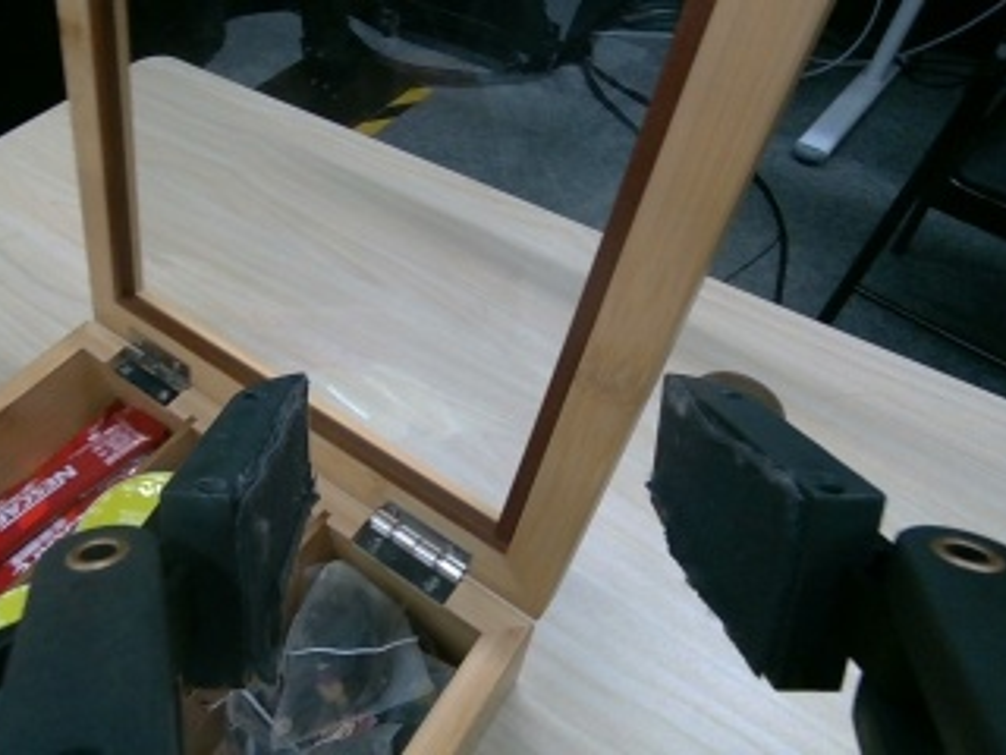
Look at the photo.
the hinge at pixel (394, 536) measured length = 37 millimeters.
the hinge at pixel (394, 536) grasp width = 17 millimeters.
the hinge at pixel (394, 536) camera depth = 236 millimeters.
